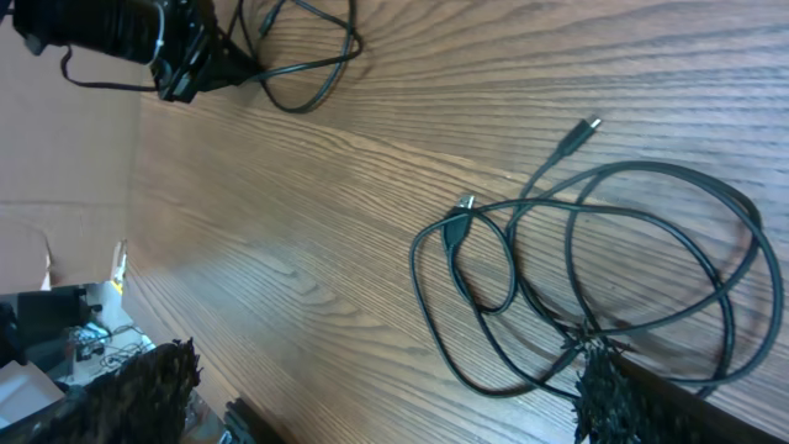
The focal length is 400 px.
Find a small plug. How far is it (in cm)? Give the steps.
Position in the image: (576, 137)
Endpoints: (561, 153), (596, 119)
Apparent size = √((596 − 561)² + (153 − 119)²) = 49 px
Actual size ≈ 3.0 cm
Depth = focal length × actual size ÷ apparent size = 400 × 3.0 ÷ 49 = 24.5 cm
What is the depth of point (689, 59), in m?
0.228
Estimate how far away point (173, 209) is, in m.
0.620
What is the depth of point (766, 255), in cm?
19.1
